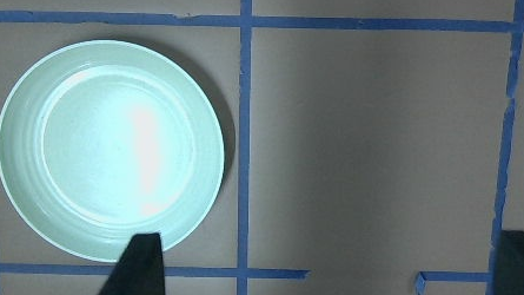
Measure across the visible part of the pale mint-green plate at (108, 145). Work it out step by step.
Real size ≈ 19.9 cm
Opposite edges: (0, 174), (218, 124)
Size in the image = √((218 - 0)² + (174 - 124)²) = 224 px
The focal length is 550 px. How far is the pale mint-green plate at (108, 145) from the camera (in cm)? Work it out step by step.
Distance from the camera = focal length × real size / size in the image = 550 × 19.9 / 224 = 48.9 cm
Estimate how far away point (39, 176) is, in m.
0.499
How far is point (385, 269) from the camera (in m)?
0.525
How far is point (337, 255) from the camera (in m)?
0.522
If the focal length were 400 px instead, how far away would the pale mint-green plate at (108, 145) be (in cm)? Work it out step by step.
Distance from the camera = focal length × real size / size in the image = 400 × 19.9 / 224 = 35.5 cm
